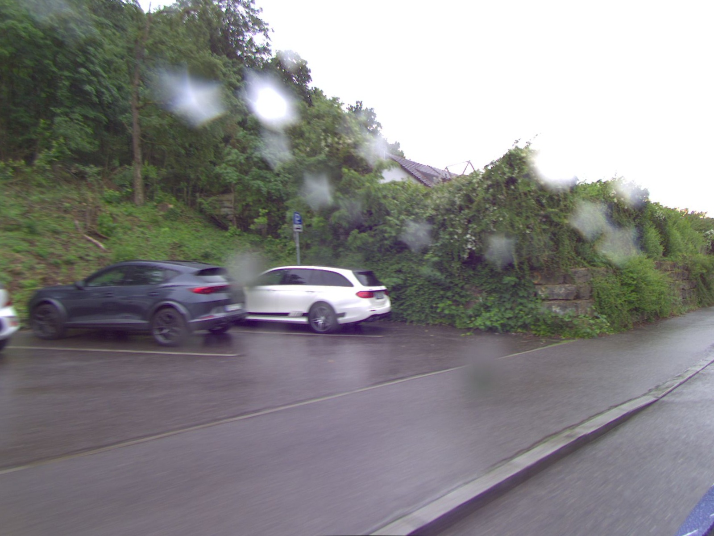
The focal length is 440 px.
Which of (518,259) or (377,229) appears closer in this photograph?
(518,259)

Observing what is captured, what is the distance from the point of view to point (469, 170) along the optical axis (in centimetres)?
1209

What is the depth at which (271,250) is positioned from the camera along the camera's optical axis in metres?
18.2

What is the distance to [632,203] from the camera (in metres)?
13.4

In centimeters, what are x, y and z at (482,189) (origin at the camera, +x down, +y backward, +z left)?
(-192, -1108, -318)

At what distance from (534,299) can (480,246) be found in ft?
6.04

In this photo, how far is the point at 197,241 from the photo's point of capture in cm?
1844

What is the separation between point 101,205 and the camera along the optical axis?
1615 cm

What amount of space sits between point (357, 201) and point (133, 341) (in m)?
7.08

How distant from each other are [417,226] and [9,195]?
15.6 meters

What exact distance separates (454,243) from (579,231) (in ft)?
10.5

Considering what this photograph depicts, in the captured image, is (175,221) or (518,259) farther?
(175,221)

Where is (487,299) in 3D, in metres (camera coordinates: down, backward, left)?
(0.74, -10.78, -3.20)

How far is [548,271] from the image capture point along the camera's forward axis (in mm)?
10531

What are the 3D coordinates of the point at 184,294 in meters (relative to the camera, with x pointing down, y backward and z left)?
(0.46, -8.17, 3.12)

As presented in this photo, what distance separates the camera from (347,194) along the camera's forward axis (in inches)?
518

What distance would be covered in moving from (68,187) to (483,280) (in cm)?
1946

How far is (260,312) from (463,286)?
5266mm

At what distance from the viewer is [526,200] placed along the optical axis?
34.1ft

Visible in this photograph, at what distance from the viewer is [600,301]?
10.4m

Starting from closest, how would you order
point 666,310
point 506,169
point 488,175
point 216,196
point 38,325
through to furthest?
point 38,325, point 506,169, point 488,175, point 666,310, point 216,196

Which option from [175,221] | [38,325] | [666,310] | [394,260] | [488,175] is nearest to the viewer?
[38,325]
